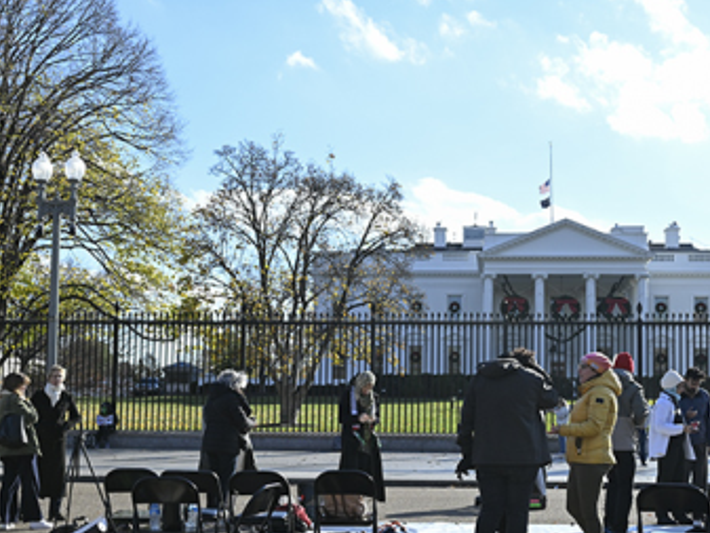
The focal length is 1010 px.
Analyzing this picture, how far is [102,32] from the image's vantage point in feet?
93.6

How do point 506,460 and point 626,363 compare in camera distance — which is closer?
point 506,460

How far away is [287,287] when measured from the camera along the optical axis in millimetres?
35830

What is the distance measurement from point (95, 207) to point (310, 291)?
1177 cm

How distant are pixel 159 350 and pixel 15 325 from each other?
318 centimetres

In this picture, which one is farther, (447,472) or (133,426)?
(133,426)

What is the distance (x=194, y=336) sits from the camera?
72.1 ft

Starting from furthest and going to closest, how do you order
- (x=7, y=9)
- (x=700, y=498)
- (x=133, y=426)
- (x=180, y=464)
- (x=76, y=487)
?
(x=7, y=9)
(x=133, y=426)
(x=180, y=464)
(x=76, y=487)
(x=700, y=498)

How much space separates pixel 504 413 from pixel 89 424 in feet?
51.3

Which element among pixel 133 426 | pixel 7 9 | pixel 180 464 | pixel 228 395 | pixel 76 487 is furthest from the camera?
pixel 7 9

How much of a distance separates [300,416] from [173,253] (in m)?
7.01

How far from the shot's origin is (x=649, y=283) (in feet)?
230

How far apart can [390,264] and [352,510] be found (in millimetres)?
33351

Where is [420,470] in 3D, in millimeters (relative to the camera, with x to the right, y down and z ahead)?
(1117, 3483, 17154)

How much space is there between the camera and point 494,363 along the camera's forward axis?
797 cm

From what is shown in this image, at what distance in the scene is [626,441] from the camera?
9820mm

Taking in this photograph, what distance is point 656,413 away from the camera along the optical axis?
10467 mm

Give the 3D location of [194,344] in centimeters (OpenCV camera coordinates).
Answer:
(-347, 170, 2205)

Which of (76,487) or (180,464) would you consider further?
(180,464)

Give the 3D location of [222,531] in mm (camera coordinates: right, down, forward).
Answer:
(-1263, 2535, 9683)

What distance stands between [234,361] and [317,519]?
637 inches

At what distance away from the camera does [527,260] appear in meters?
66.8

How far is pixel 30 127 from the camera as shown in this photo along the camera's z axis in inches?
1037
